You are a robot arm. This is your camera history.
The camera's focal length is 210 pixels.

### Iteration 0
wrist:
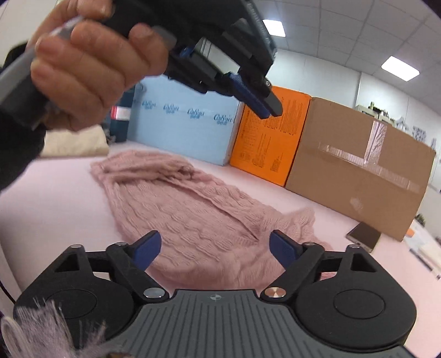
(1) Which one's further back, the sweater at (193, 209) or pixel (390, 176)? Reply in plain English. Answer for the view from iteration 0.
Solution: Pixel (390, 176) is the more distant one.
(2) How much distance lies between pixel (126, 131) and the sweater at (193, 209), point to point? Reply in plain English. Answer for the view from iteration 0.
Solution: Somewhere around 476 millimeters.

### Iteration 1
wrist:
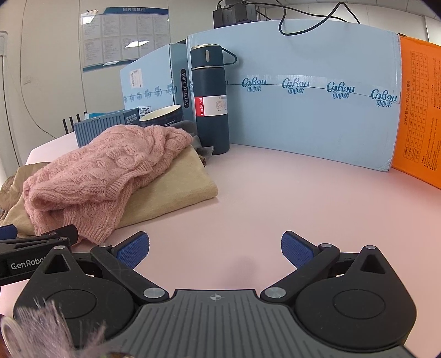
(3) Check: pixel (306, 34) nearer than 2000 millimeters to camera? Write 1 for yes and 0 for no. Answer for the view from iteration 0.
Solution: 0
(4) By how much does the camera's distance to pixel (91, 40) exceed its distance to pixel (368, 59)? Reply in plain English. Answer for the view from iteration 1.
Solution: It's 1265 millimeters farther away.
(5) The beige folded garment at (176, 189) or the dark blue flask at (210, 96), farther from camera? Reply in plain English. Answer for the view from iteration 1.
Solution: The dark blue flask, it's more distant.
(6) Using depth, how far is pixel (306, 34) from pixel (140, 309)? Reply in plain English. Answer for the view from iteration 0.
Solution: Roughly 3764 millimeters.
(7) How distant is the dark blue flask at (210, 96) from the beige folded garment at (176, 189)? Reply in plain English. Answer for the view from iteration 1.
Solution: roughly 209 millimeters
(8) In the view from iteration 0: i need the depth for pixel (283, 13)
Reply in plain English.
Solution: Somewhere near 2061 millimeters.
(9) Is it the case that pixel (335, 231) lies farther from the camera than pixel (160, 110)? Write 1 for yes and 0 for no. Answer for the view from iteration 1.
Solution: 0
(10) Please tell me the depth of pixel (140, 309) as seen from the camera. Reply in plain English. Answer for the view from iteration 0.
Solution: Maybe 50 millimeters.
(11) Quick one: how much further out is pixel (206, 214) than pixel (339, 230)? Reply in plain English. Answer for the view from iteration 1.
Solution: My estimate is 48 millimeters.
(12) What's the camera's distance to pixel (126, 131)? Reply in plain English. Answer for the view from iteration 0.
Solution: Its depth is about 640 millimeters.
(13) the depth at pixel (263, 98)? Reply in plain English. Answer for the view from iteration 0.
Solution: The depth is 168 millimeters.
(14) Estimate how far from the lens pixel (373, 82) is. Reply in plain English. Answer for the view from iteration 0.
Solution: The camera is 2719 millimeters from pixel (373, 82).
